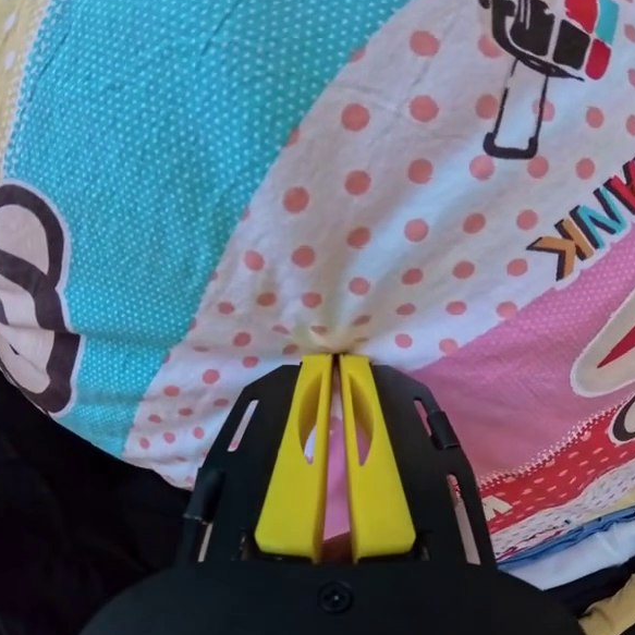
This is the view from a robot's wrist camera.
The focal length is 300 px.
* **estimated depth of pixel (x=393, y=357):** 18.1 centimetres
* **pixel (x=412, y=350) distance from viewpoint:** 17.6 centimetres
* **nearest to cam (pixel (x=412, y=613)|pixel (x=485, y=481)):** Pixel (x=412, y=613)
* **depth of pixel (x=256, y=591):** 3.9 centimetres
